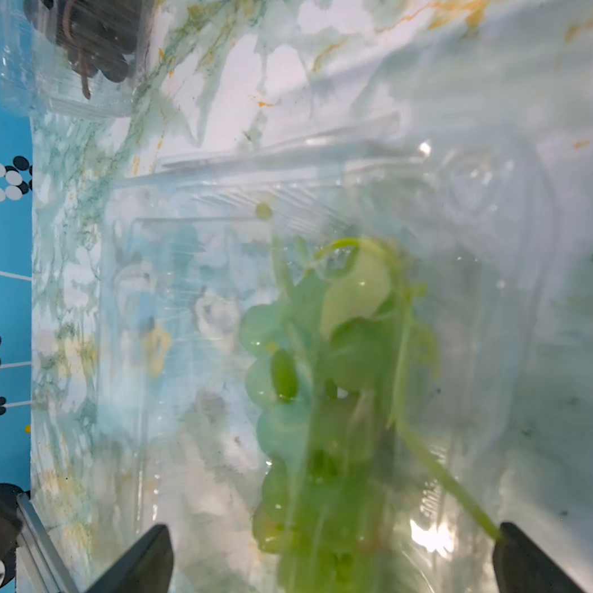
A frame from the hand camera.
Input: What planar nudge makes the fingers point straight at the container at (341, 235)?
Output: The offset is 0.006 meters to the right and 0.052 meters up.
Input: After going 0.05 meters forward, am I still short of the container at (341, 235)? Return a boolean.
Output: True
